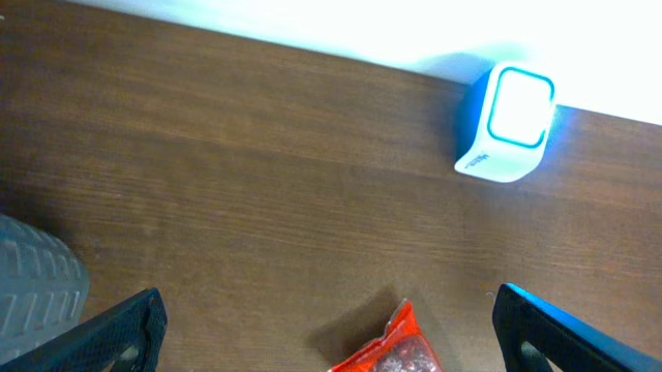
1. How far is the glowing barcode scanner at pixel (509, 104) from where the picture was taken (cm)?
The glowing barcode scanner at pixel (509, 104) sits about 38.8 cm away.
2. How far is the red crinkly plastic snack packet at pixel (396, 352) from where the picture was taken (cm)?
The red crinkly plastic snack packet at pixel (396, 352) sits about 33.1 cm away.
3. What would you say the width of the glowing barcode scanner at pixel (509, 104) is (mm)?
It measures about 105 mm.
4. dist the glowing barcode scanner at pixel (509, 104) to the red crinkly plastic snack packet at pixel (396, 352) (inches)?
Roughly 11.9 in in a straight line.
